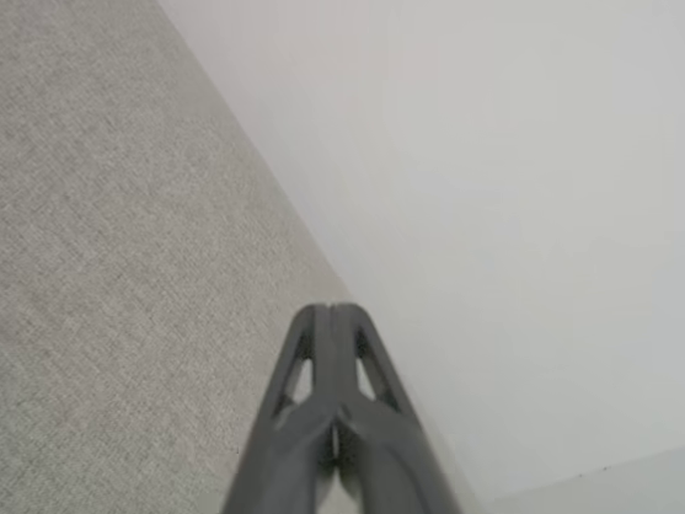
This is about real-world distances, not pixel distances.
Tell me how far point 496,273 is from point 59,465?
566 mm

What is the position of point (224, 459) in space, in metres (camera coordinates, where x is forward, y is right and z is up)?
(0.256, -0.049, -0.084)

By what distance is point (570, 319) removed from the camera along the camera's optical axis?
71.1 centimetres

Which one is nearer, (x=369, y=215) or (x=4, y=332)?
(x=4, y=332)

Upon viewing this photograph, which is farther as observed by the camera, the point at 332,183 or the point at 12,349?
the point at 332,183

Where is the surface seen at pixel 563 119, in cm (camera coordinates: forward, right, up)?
(58.4, 21.5, 13.5)

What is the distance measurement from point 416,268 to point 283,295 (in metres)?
0.363

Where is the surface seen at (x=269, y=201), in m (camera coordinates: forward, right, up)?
(0.394, -0.048, 0.038)

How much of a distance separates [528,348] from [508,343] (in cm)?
2.5

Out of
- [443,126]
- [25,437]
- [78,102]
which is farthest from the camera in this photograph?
[443,126]

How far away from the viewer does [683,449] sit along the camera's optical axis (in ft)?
2.628

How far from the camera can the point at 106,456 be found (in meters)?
0.207

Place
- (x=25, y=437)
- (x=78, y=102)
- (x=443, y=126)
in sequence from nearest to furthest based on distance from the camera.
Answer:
(x=25, y=437) → (x=78, y=102) → (x=443, y=126)

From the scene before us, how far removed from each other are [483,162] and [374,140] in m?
0.114

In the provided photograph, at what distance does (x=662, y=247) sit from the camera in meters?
0.646

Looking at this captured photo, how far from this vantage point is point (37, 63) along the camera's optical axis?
25.1 centimetres

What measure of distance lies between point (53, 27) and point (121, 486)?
202 mm

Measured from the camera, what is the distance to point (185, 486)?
233 mm

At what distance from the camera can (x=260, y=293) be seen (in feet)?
1.091

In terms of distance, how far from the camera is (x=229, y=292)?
0.307 m

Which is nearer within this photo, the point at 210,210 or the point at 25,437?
the point at 25,437

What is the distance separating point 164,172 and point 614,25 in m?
0.439

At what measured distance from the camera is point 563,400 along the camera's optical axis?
781 millimetres
